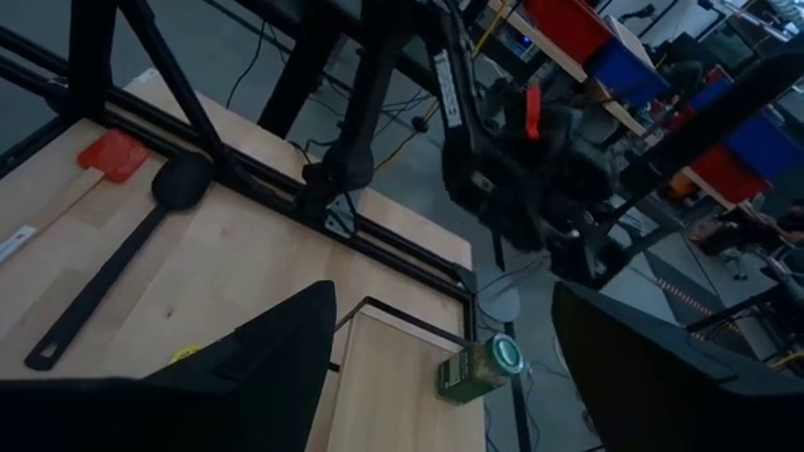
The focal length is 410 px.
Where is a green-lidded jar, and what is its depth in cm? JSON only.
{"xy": [481, 368], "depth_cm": 43.5}
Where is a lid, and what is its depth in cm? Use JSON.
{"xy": [506, 353], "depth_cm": 43.3}
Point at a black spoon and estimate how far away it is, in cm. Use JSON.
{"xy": [182, 180], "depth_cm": 60.6}
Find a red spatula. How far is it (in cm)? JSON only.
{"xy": [113, 157], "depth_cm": 58.6}
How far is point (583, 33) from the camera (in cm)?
221.4
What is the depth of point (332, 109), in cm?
243.4
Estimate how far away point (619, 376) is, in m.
0.08
